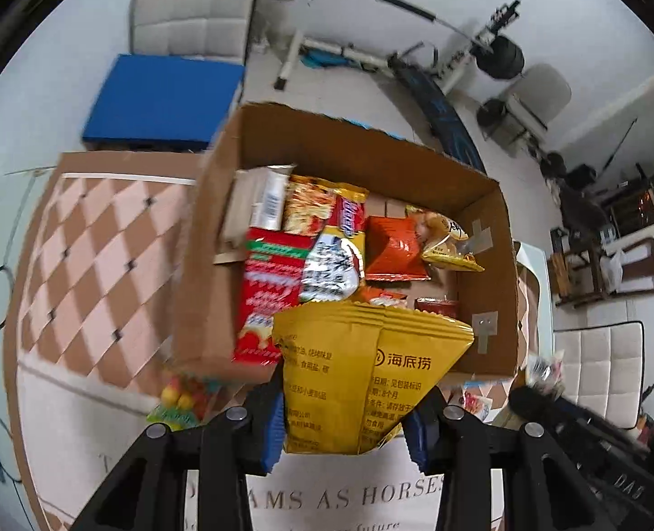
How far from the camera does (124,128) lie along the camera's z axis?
20.73 inches

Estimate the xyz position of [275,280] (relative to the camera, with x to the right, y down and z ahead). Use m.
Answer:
(-0.049, 0.013, 0.263)

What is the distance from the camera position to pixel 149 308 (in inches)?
10.63

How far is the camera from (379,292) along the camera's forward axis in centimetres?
30.9

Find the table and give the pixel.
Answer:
[91,260]

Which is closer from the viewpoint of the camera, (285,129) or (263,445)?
(263,445)

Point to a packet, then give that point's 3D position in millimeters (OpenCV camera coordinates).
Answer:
(363, 378), at (12, 36, 83)

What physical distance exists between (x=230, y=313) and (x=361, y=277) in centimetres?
14.8

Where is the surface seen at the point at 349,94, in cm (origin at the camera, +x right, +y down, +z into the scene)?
(12.4, -104.1, 147.4)

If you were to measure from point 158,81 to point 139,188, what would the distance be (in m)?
0.538

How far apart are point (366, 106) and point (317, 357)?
1722 millimetres

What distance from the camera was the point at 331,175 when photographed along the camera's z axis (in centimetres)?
34.4

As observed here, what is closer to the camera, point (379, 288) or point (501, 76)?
point (379, 288)

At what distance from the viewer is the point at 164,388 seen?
249 mm

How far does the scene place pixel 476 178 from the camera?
0.309m

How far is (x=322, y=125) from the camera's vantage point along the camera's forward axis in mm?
269

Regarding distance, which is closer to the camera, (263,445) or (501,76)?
(263,445)

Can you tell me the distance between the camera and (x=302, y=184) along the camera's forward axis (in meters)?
0.313

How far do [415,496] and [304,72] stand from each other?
1.952 metres
